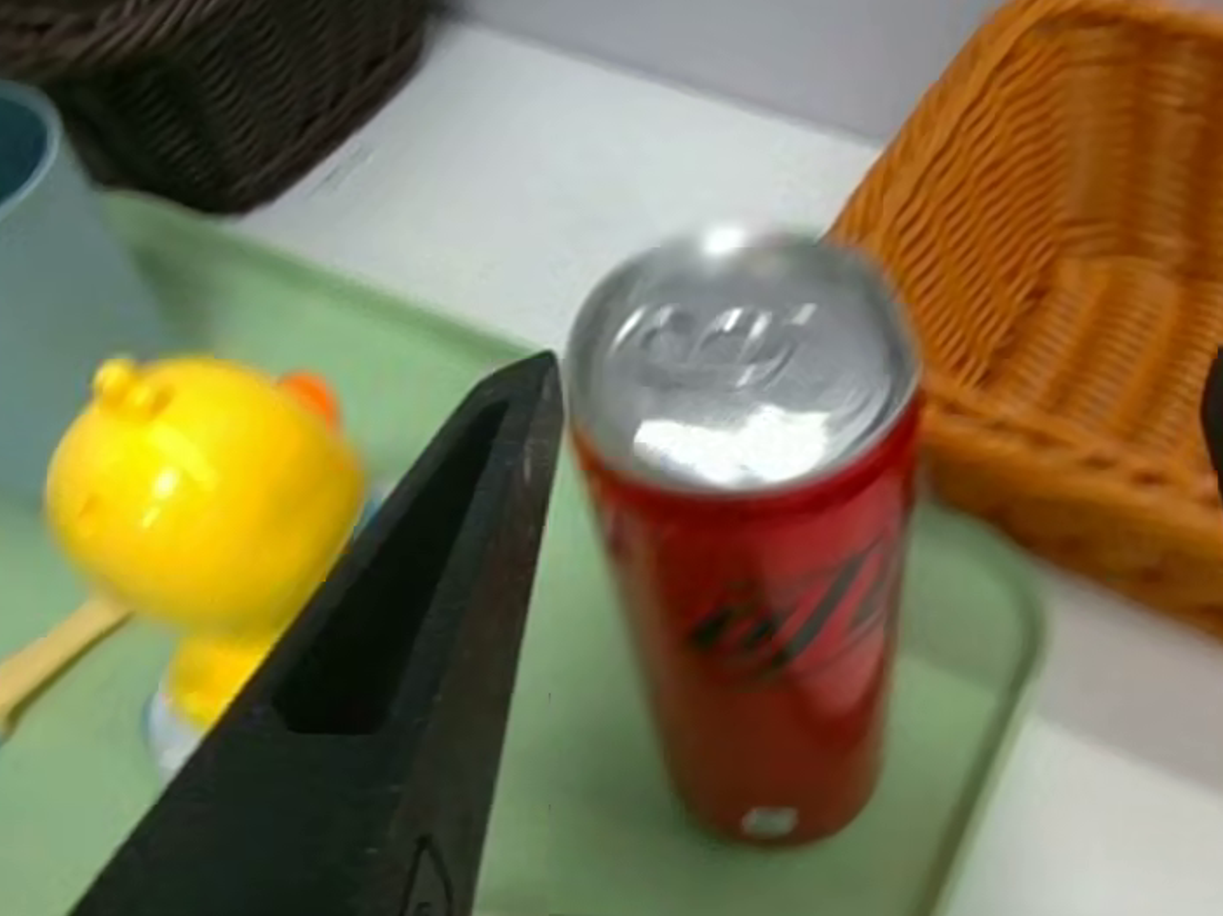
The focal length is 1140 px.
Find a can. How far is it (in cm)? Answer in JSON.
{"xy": [744, 549], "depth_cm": 16.8}
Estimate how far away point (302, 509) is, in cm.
21.8
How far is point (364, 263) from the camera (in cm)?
40.3
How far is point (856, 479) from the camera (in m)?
0.164
